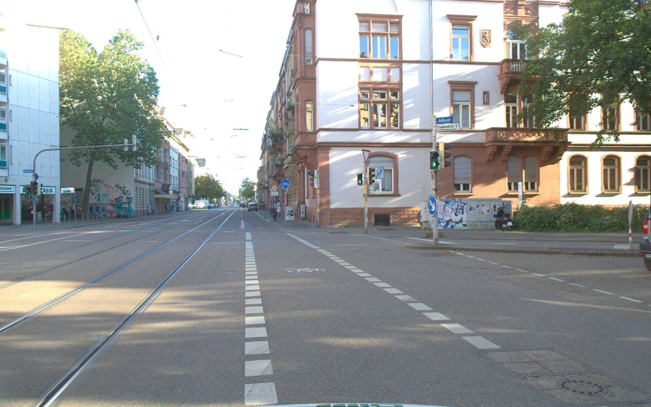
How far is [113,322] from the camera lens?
23.6ft

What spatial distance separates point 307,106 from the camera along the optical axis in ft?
114

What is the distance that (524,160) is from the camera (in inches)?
1376

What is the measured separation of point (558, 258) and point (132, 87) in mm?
52748

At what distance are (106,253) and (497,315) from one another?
13.8 m

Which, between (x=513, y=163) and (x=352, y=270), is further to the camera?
(x=513, y=163)

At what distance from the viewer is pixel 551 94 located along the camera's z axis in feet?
92.7

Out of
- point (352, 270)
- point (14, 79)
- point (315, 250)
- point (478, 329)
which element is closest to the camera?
point (478, 329)

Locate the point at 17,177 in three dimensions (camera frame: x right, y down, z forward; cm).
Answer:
(-2601, -177, 4546)

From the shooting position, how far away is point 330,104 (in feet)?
108

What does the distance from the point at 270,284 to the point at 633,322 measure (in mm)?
5807

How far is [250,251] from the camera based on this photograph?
16889 mm

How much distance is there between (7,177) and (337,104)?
27.6m

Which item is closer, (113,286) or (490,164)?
(113,286)

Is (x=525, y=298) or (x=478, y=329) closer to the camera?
(x=478, y=329)

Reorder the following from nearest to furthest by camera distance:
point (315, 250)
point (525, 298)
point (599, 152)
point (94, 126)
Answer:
point (525, 298)
point (315, 250)
point (599, 152)
point (94, 126)

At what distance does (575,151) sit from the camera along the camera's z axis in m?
35.6

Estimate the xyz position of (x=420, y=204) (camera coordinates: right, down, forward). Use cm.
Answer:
(554, 27, 3394)

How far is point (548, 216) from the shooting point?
2716 centimetres

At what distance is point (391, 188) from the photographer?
34.0 metres

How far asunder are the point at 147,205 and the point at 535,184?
55548 millimetres

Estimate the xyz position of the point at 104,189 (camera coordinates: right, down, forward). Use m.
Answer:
(-26.83, -1.25, 64.90)

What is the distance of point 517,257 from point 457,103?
69.4ft
